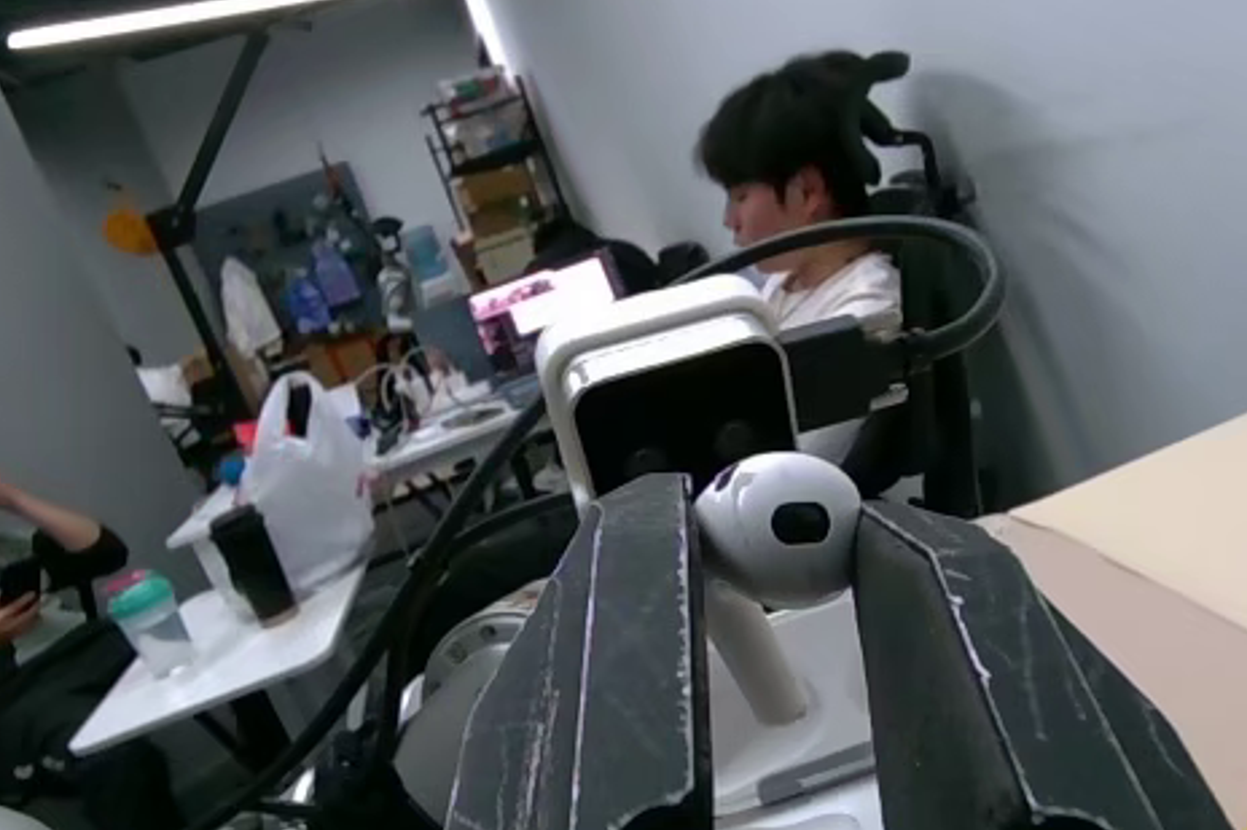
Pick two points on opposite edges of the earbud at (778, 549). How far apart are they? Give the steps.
Actual size ≈ 1.5 cm
Endpoints: (778, 452), (778, 605)
Apparent size = 605 - 452 = 153 px
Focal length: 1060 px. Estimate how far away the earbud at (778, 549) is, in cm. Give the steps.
Depth = focal length · actual size / apparent size = 1060 · 1.5 / 153 = 10.4 cm
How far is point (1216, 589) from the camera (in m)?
0.549
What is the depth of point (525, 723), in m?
0.063
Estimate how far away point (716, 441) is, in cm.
20.9
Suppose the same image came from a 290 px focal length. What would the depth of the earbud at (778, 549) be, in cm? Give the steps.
Depth = focal length · actual size / apparent size = 290 · 1.5 / 153 = 2.8 cm
